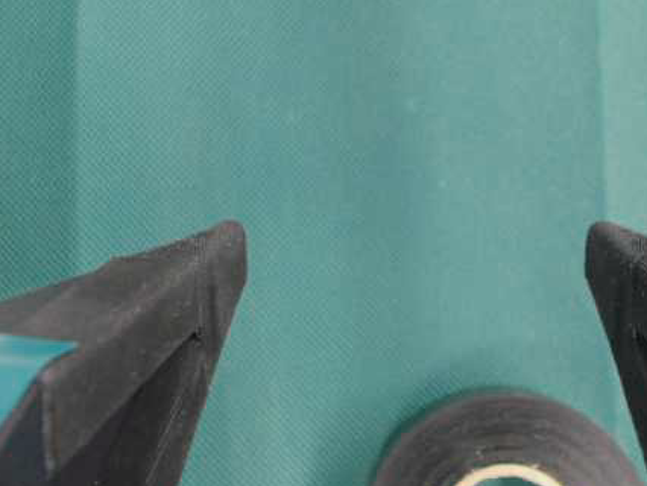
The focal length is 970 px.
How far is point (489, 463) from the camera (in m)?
0.231
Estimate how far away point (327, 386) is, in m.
0.248
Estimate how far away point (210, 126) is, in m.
0.252
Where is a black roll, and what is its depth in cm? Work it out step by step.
Pixel: (483, 435)
Opposite edges: (381, 462), (629, 462)
Size in pixels = 629 − 381 = 248 px
Actual size ≈ 5.9 cm
Depth = focal length × actual size ÷ size in pixels = 970 × 5.9 ÷ 248 = 23.1 cm
